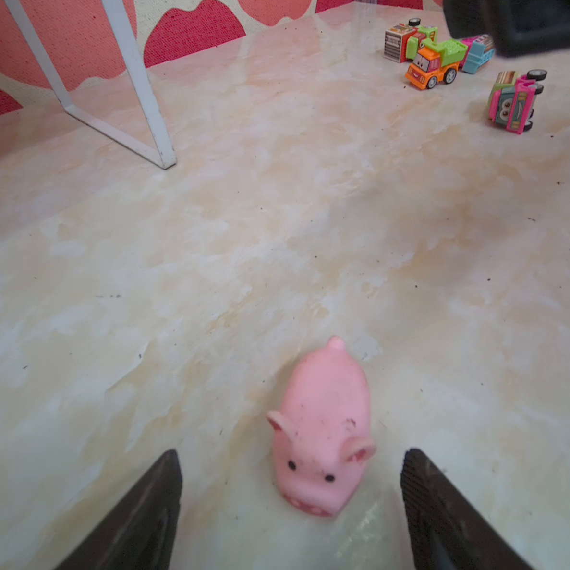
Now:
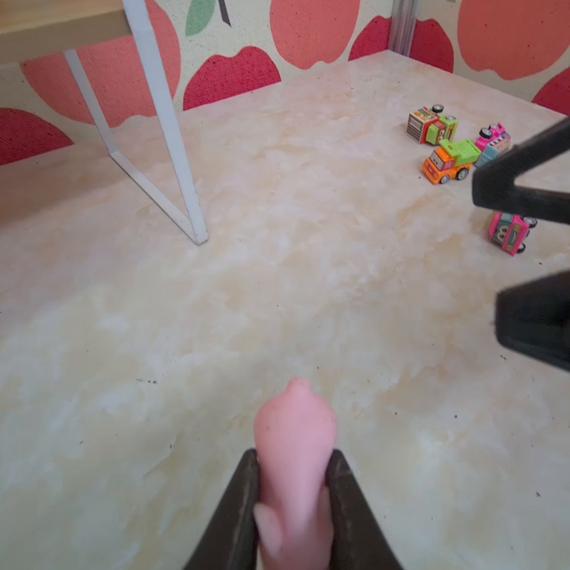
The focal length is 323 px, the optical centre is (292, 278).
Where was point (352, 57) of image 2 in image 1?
[318, 10]
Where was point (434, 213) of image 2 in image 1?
[426, 112]
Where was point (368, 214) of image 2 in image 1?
[353, 122]
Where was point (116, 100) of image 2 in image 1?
[68, 59]
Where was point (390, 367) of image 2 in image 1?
[402, 245]
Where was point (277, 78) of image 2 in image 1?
[242, 34]
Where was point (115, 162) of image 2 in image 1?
[70, 115]
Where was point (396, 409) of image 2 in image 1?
[416, 283]
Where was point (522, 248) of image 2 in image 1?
[529, 125]
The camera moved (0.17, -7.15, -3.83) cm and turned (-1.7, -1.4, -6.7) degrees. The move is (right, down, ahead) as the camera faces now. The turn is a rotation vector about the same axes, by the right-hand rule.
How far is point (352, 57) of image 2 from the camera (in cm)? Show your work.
Match in image 1: (318, 10)
Lens distortion: small, but non-square pixels can throw off triangulation
Depth by eye ≈ 62.3 cm
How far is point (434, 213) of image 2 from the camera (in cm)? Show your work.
Match in image 1: (426, 112)
Lens distortion: small, but non-square pixels can throw off triangulation
Depth by eye ≈ 31.8 cm
